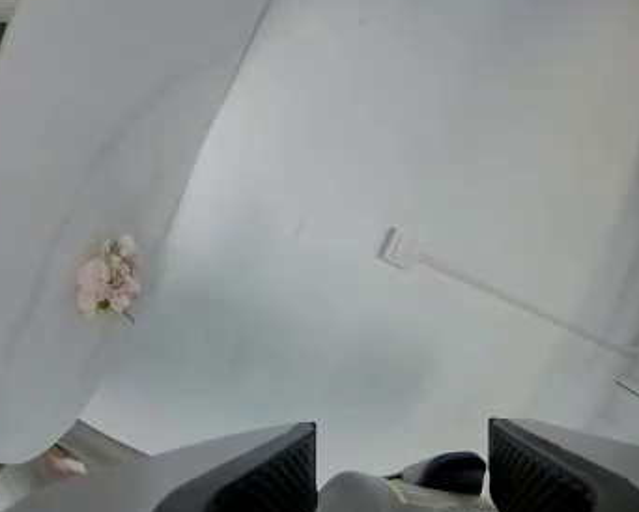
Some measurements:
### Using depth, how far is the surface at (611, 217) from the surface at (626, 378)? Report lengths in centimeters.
89.8

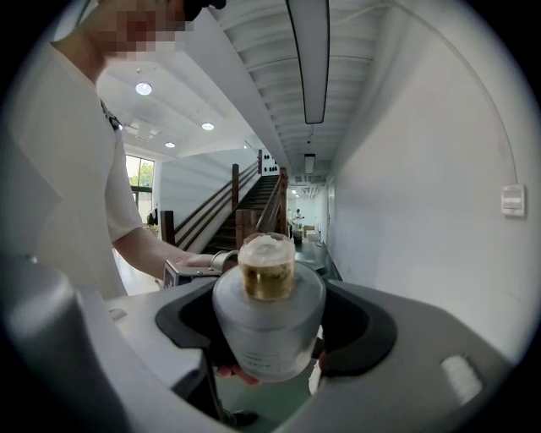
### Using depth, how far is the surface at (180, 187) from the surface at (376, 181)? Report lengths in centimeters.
288.0

